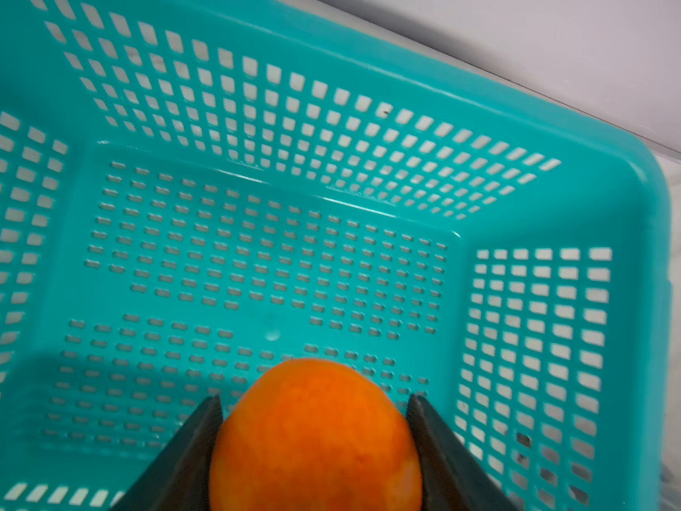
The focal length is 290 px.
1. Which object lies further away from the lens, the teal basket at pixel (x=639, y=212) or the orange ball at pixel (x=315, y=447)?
teal basket
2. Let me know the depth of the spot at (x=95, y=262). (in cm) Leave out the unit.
17.1
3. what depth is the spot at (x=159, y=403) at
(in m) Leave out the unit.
0.179
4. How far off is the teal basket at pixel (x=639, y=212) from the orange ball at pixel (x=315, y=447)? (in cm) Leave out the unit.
19.2
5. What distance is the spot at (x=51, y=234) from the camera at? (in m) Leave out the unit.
0.161
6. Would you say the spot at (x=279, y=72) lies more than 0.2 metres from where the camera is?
no
